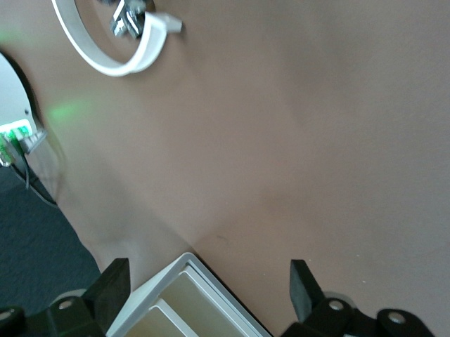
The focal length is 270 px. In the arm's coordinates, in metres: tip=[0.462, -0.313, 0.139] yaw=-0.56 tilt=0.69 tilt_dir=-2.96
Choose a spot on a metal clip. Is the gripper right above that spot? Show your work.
Metal clip: pixel (119, 28)
Where the gripper would land: (291, 168)
Error right in the image ≈ -0.194 m
Error up in the image ≈ 0.125 m
Image right, in the arm's axes = (cos(yaw), sin(yaw)) = (cos(-0.56), sin(-0.56)) = (0.847, -0.531)
Image up, in the arm's axes = (-sin(yaw), cos(yaw)) = (0.531, 0.847)
Move = error right × image right + error up × image up = -0.194 × (0.847, -0.531) + 0.125 × (0.531, 0.847) = (-0.098, 0.209) m
Target = tip + move = (0.462, -0.313) + (-0.098, 0.209) = (0.364, -0.104) m
Distance to move = √((-0.098)² + 0.209²) = 0.231 m
Lined up (within 0.02 m)? 0.231 ≥ 0.02, so no
